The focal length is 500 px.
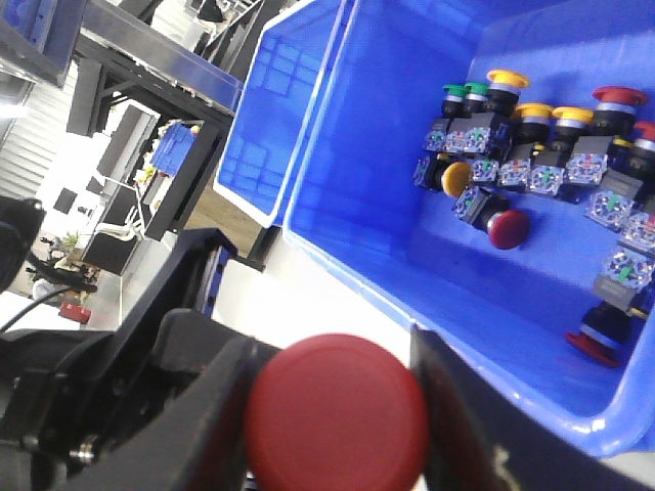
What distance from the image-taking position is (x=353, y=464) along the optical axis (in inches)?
3.54

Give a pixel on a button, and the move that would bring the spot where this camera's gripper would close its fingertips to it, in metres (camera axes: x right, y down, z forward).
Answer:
(338, 414), offset (0.000, 0.002, -0.022)

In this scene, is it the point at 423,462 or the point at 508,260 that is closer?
the point at 423,462

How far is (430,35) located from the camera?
0.574m

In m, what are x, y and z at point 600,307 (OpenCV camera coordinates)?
(0.191, 0.051, 0.352)

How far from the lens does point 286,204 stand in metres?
0.606

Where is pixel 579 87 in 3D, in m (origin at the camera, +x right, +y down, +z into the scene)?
(0.227, -0.130, 0.451)

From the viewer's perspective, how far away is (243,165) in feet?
3.197

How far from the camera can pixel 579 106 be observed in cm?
44.5

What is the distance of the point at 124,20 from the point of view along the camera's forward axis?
88.6 centimetres

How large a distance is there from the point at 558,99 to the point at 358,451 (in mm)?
462

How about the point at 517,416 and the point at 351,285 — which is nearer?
the point at 517,416

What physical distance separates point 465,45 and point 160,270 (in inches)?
20.21

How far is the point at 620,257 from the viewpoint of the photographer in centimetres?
34.5

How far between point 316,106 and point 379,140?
84 mm

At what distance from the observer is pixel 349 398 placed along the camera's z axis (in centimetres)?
9.6

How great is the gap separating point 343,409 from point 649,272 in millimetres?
307

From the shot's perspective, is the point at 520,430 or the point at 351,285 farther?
the point at 351,285
